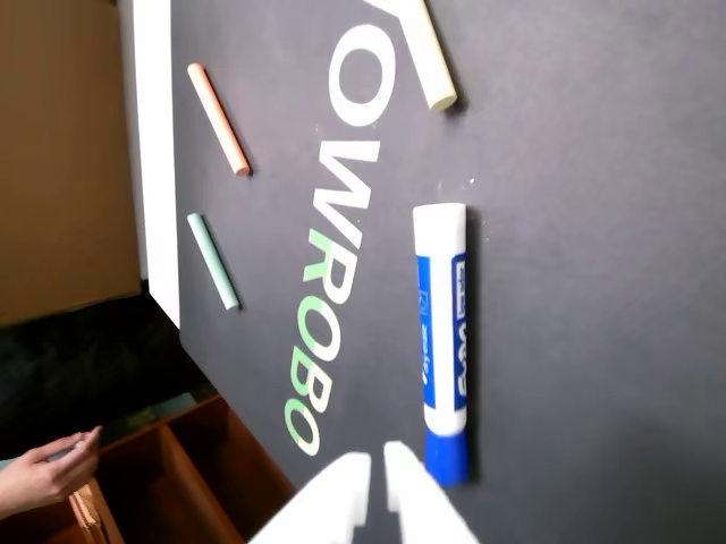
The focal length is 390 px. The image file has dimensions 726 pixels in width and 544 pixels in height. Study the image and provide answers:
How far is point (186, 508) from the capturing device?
142.3 cm

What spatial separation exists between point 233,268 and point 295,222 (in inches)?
3.37

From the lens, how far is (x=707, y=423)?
107 millimetres

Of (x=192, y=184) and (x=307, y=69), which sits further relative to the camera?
(x=192, y=184)

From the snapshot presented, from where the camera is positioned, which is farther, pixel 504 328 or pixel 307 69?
pixel 307 69

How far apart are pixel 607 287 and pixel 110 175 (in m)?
0.480

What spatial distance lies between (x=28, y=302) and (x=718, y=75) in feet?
1.865

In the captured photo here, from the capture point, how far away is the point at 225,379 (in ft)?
1.086

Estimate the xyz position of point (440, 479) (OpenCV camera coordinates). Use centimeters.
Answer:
(3.3, 8.3, 16.2)

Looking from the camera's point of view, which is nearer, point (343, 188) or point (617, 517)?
point (617, 517)

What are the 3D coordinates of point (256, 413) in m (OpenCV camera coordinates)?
(-0.080, 0.104, 0.303)

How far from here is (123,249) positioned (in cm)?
47.7

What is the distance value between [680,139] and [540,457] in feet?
0.368

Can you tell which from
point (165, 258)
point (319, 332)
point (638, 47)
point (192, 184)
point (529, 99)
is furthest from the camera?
point (165, 258)

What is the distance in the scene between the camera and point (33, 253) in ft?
1.354

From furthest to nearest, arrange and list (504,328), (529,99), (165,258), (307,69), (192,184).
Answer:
(165,258)
(192,184)
(307,69)
(504,328)
(529,99)

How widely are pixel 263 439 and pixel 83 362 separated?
17.24 inches

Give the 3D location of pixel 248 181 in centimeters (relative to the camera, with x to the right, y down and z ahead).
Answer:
(-6.9, -5.9, 24.1)

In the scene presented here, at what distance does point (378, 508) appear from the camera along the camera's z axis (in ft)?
0.732

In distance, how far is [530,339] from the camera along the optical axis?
138 millimetres

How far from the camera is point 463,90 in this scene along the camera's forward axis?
0.135m

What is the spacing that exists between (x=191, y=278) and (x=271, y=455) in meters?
0.159

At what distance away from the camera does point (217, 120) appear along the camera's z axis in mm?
237
